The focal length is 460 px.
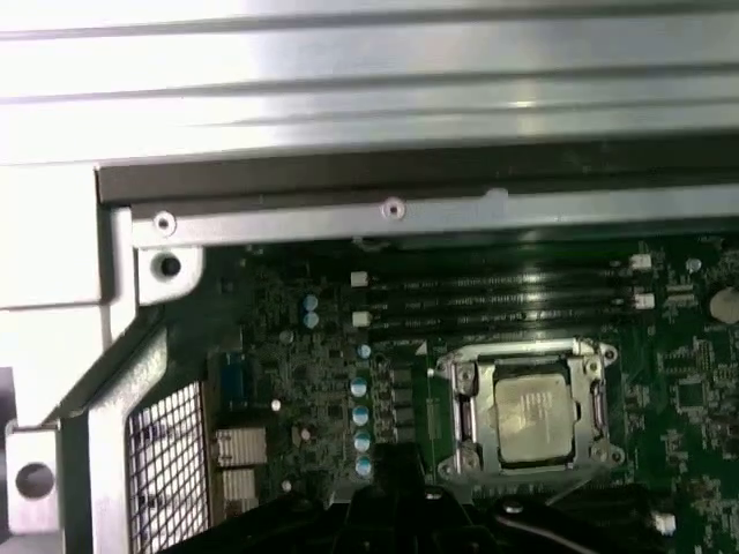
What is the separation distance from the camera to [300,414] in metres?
0.24

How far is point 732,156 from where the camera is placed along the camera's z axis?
11.6 cm

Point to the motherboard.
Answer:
(290, 352)

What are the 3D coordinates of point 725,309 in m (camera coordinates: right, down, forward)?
(0.200, 0.016, 0.253)

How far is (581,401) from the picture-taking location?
24.4 cm

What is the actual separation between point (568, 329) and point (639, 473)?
0.09 meters

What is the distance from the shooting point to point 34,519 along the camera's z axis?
4.72 inches

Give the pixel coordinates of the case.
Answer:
[290, 221]

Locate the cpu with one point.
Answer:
[534,406]

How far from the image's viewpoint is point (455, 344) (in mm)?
245

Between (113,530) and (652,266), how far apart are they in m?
0.27

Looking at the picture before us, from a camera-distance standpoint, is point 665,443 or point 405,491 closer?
point 405,491

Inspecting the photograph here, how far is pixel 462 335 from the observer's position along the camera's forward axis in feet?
0.80

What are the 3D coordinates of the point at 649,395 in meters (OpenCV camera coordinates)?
(0.157, 0.063, 0.253)

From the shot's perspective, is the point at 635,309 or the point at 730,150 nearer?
the point at 730,150

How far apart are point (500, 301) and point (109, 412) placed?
0.19 metres

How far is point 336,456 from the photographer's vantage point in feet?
0.80

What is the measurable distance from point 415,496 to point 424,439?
0.449 feet

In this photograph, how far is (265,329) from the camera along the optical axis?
0.25 m

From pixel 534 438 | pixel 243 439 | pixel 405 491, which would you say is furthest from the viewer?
pixel 534 438
